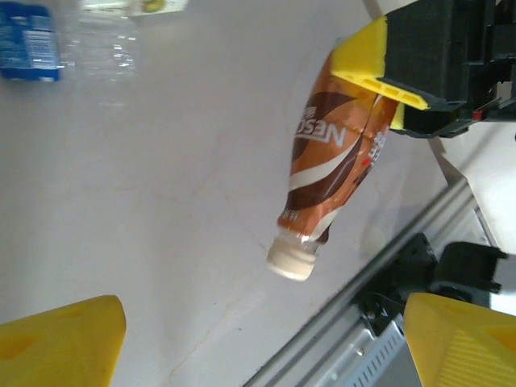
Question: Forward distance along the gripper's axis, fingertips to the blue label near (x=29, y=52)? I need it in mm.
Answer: 214 mm.

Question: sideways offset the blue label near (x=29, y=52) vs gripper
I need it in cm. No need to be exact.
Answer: Left 19 cm.

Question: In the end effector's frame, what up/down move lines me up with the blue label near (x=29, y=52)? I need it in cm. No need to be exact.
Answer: Up 6 cm.

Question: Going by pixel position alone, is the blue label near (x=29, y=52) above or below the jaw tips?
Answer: Above.

